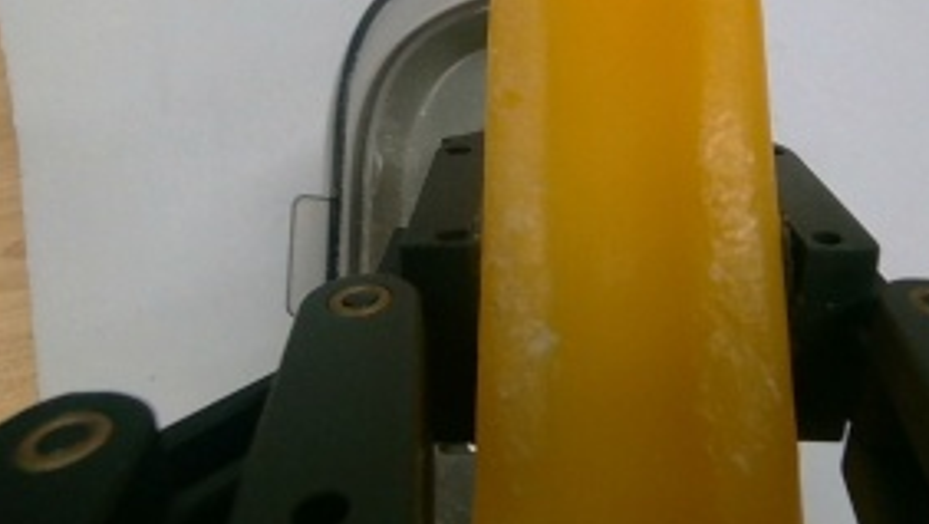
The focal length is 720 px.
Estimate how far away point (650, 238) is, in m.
0.075
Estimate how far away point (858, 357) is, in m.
0.082
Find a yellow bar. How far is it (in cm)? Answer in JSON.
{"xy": [637, 486], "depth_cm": 6.9}
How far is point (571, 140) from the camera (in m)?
0.078
